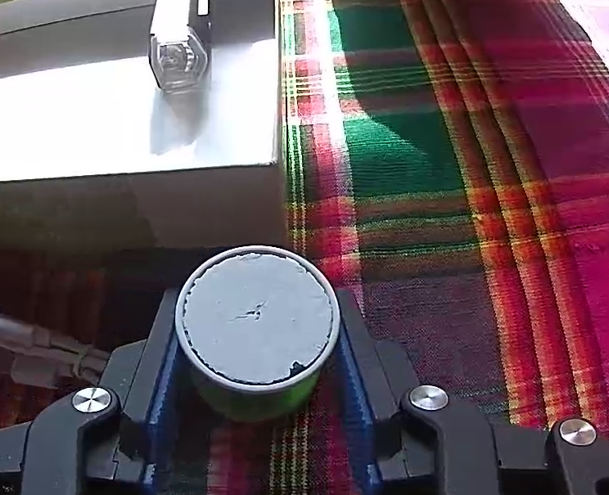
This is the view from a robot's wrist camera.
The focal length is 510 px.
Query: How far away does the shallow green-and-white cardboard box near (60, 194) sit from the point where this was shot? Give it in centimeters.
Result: 12.2 cm
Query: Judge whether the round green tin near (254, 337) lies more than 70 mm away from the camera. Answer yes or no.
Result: yes
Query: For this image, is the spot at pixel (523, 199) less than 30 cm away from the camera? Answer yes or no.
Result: yes
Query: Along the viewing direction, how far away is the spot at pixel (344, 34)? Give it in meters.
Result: 0.202 m
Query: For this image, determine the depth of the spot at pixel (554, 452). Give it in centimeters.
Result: 7.0 cm
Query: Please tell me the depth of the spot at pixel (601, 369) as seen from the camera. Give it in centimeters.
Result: 12.0 cm
